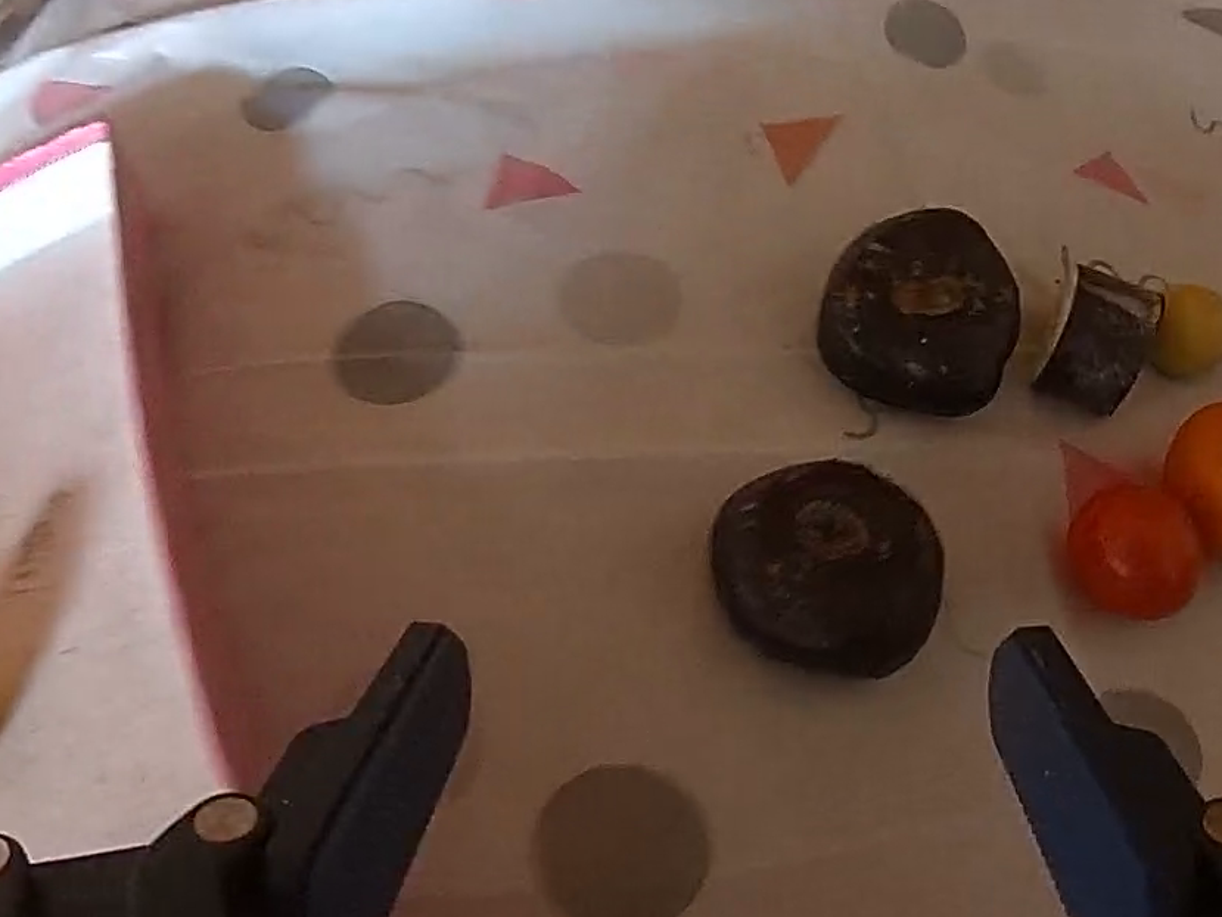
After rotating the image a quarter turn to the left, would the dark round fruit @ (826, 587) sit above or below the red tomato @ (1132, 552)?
Below.

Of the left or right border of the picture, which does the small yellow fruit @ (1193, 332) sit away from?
Left.

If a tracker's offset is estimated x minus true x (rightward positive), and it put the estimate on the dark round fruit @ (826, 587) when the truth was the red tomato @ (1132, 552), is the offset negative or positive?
Negative.

